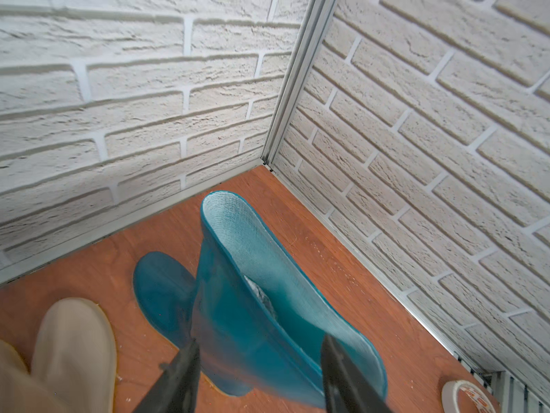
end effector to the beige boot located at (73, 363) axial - 12 centimetres
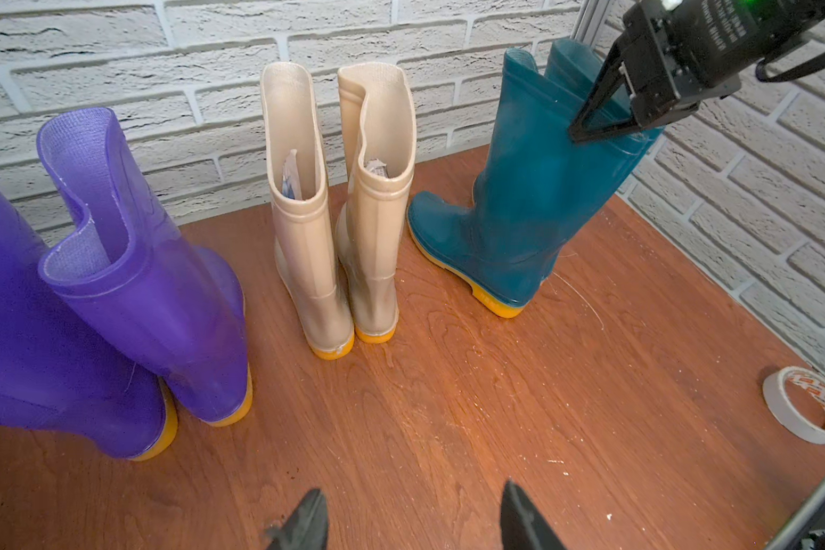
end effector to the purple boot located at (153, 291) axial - 13 centimetres
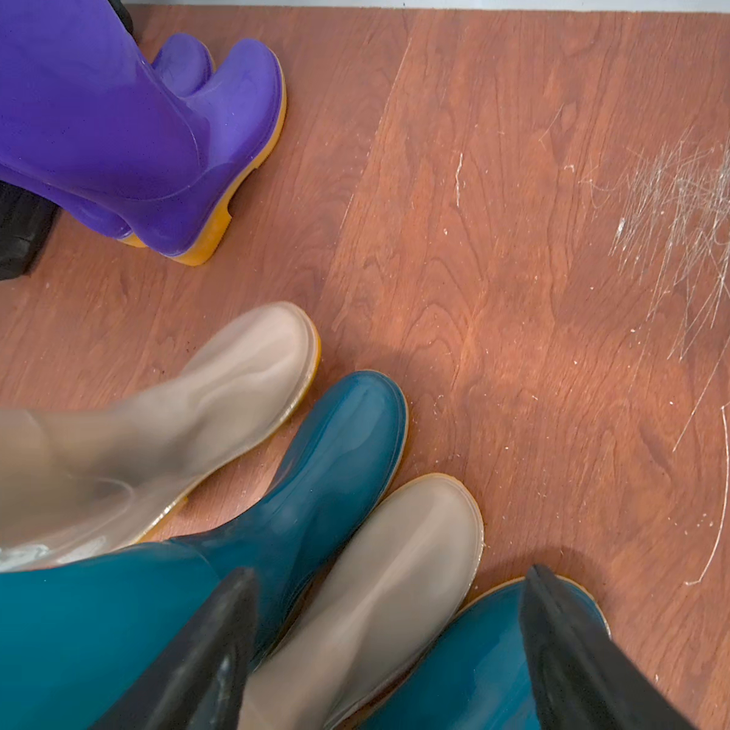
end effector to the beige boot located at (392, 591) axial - 11 centimetres
